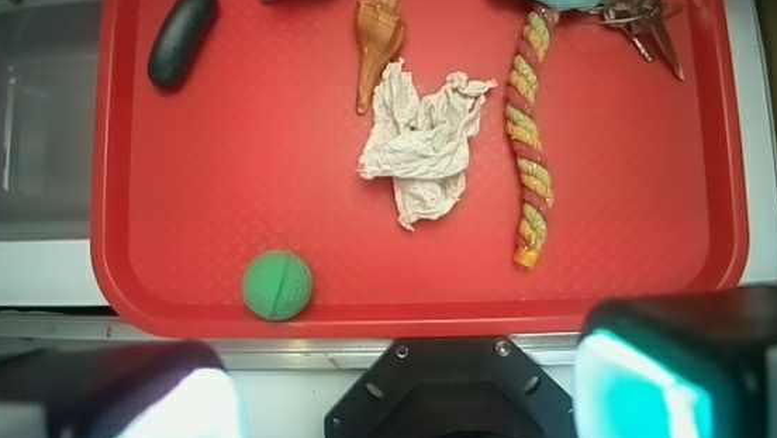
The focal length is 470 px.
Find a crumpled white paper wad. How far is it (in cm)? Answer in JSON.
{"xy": [424, 140], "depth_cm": 29.6}
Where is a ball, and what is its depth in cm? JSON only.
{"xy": [278, 285], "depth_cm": 27.7}
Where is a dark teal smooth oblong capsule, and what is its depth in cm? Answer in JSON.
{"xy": [183, 35], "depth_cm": 30.8}
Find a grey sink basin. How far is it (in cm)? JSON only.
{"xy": [34, 130], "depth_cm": 31.9}
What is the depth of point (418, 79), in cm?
32.1
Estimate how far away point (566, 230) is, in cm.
30.9
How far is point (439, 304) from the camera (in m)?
0.303
